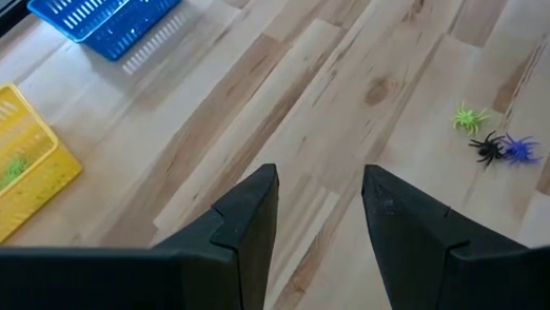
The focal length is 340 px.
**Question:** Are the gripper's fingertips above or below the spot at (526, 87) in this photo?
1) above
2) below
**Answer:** 2

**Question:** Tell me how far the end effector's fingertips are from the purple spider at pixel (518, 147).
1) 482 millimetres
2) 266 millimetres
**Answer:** 2

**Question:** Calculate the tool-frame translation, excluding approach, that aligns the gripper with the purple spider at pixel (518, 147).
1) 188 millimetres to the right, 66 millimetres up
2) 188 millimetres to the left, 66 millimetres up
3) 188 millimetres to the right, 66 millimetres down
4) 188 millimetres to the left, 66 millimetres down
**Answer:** 3

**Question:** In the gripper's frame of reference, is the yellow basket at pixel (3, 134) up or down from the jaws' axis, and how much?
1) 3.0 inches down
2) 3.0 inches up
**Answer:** 1

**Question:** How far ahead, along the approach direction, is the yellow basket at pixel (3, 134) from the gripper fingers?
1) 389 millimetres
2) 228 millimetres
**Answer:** 2

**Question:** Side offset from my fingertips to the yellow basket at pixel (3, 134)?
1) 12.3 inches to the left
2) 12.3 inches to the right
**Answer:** 1

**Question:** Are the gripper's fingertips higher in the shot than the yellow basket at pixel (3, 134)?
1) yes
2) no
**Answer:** 2

